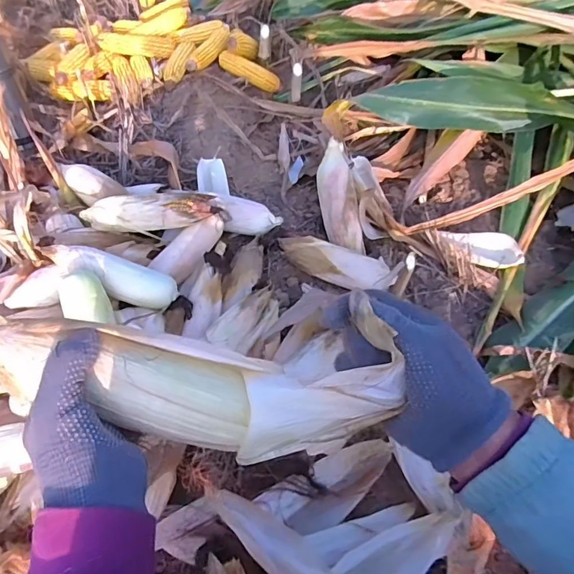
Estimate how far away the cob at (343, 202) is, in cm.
90.8
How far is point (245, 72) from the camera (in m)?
1.29
